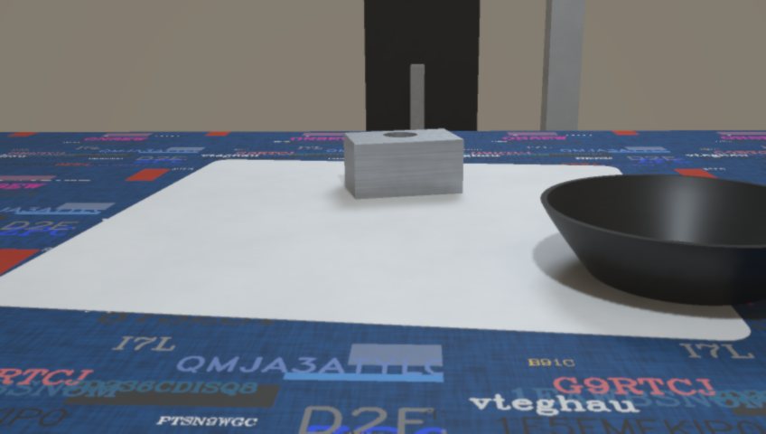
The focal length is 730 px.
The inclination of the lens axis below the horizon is 15 degrees.
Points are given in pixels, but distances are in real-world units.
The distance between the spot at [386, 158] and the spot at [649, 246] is 22.4 cm.
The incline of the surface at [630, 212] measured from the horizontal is 54 degrees.
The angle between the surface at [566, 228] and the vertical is 33 degrees.
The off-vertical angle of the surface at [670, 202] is 35 degrees.
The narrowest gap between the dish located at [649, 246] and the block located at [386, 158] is 11.5 cm.
